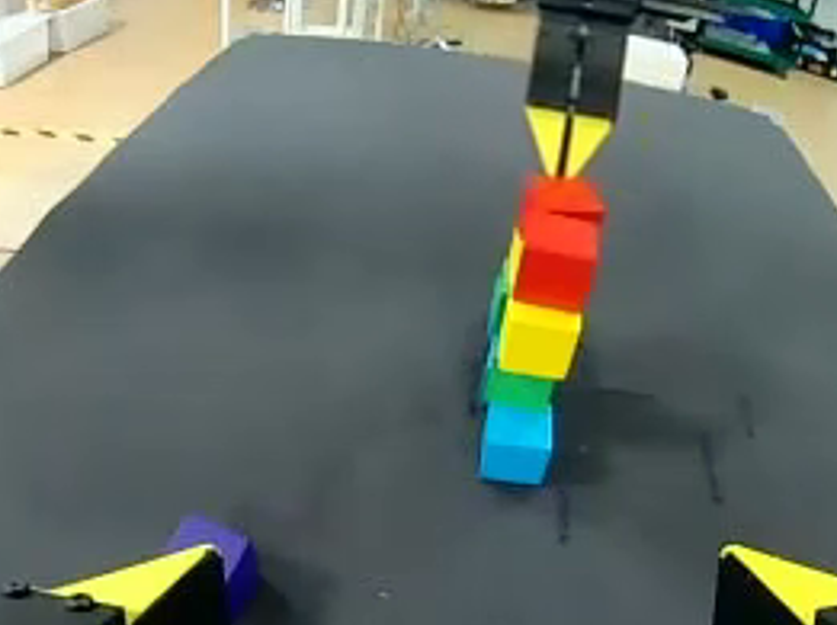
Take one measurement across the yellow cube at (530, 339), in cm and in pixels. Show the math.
Actual size ≈ 3.3 cm
Opposite edges: (501, 334), (576, 349)
Size in pixels = √((576 − 501)² + (349 − 334)²) = 76 px
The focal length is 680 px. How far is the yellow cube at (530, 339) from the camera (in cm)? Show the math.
Distance = focal length × actual size ÷ size in pixels = 680 × 3.3 ÷ 76 = 29.5 cm
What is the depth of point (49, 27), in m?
2.378
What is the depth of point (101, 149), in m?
1.916
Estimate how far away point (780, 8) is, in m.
3.692
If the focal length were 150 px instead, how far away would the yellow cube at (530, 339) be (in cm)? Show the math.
Distance = focal length × actual size ÷ size in pixels = 150 × 3.3 ÷ 76 = 6.5 cm
